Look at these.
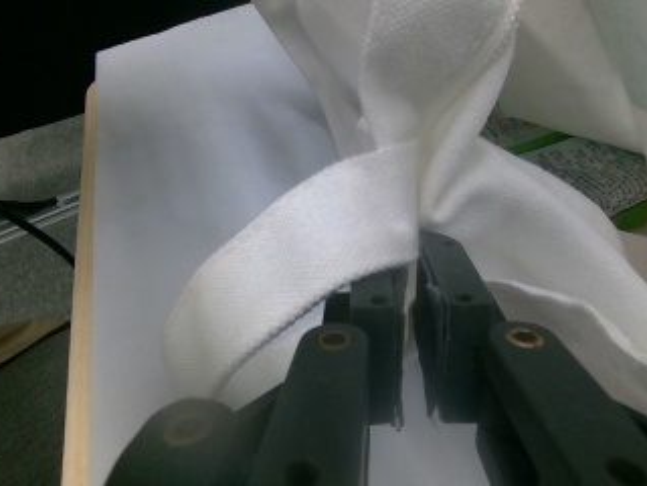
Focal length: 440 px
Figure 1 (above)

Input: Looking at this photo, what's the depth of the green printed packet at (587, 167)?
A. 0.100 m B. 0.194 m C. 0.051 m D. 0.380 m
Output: B. 0.194 m
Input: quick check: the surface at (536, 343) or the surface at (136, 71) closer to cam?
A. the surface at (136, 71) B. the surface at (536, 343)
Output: B. the surface at (536, 343)
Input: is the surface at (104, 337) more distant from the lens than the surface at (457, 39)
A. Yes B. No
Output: A. Yes
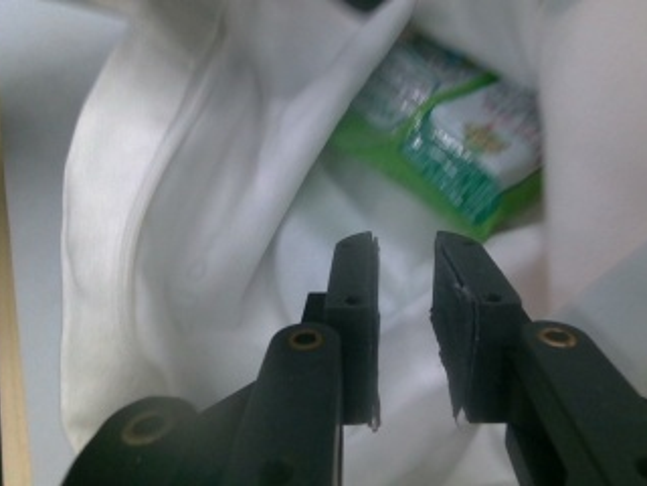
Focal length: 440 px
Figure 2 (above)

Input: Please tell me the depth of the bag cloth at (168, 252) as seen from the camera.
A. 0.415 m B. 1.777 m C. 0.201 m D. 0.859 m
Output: C. 0.201 m
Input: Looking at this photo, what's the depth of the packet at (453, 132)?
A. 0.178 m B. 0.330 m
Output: A. 0.178 m
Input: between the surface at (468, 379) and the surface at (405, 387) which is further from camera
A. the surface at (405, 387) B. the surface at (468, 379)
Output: A. the surface at (405, 387)
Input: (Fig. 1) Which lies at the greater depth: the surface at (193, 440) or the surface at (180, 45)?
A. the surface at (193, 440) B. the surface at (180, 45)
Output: B. the surface at (180, 45)
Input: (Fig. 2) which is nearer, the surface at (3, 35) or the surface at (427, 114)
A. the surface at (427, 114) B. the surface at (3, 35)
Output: A. the surface at (427, 114)
